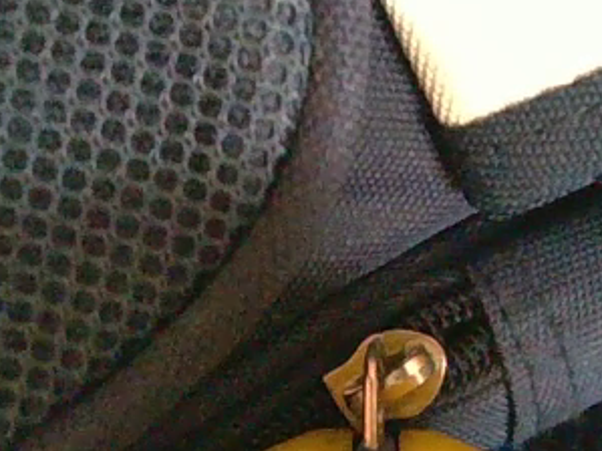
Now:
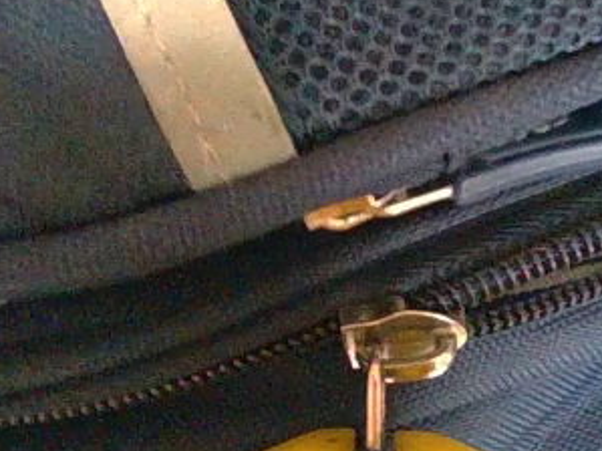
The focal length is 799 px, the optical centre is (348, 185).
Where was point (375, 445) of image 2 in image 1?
on the gripper
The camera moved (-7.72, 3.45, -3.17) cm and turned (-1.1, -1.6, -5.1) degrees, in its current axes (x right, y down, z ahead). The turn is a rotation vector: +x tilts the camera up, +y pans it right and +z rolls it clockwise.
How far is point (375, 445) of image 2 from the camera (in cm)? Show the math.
Same point in image 1: it moves with the camera, so can't triangulate
Depth ≈ 8.3 cm
